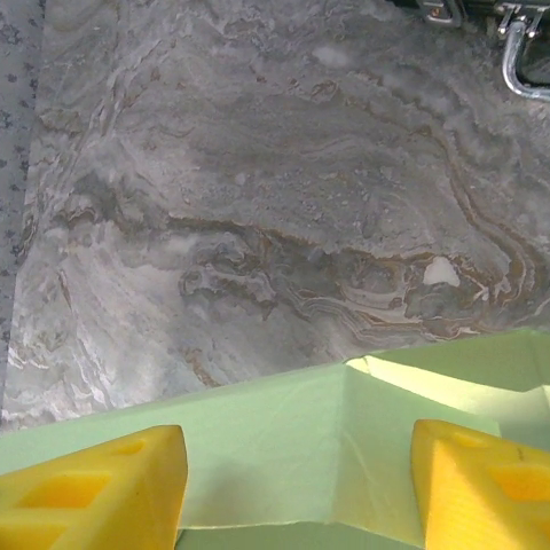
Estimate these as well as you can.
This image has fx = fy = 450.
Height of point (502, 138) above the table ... 0 centimeters
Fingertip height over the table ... 19 centimeters
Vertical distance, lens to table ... 27 centimeters
